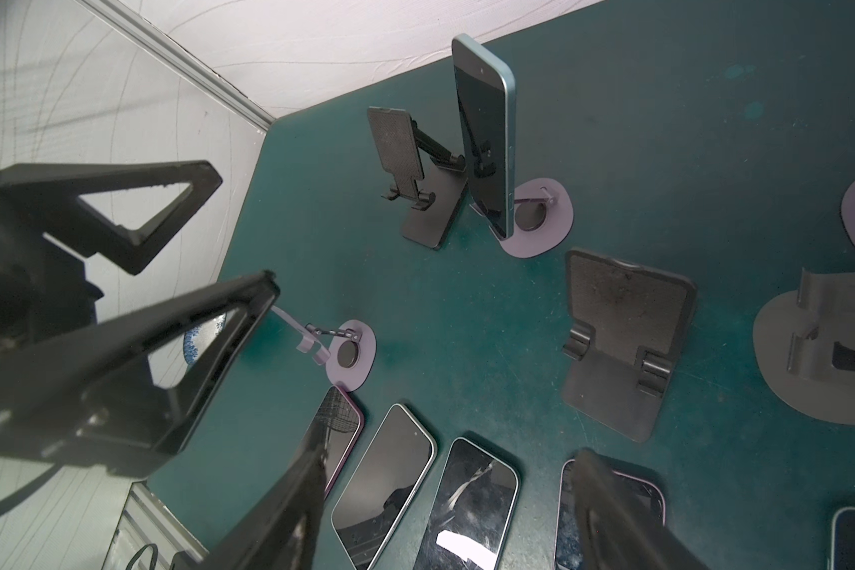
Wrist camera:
<question>Output the position of the phone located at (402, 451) relative to the camera: x, y, z in mm, axes x right, y down, z forward.</question>
<answer>(-47, 172, 353)</answer>
